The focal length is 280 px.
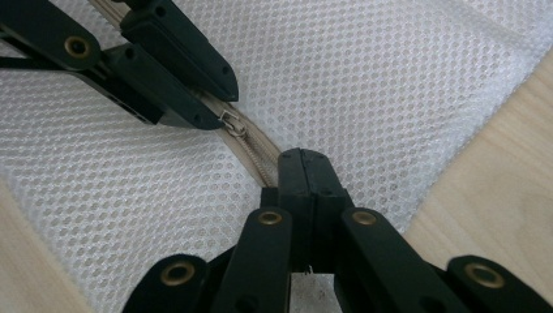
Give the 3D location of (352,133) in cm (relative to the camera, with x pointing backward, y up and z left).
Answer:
(-11.8, 0.9, -3.2)

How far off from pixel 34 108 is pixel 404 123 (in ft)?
0.519

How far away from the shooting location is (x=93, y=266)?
0.105 meters

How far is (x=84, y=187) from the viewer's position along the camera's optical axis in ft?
0.370

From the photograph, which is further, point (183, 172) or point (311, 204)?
point (183, 172)

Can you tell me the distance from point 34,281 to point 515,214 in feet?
0.607

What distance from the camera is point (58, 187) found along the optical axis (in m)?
0.113

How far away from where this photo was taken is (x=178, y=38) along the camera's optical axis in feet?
0.294

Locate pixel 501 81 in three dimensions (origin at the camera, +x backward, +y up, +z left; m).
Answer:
(-0.123, 0.033, -0.099)

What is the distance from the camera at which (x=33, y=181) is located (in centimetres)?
11.3

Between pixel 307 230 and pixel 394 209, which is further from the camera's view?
pixel 394 209

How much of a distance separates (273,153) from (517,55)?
0.119 metres

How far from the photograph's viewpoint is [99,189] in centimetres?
11.2

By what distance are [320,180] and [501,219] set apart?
8.5 centimetres

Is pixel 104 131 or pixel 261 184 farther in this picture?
pixel 104 131

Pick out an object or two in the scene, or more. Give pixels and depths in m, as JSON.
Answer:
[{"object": "zip", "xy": [252, 148], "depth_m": 0.115}]

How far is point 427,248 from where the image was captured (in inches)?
4.23

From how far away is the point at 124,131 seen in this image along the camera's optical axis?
11.8cm
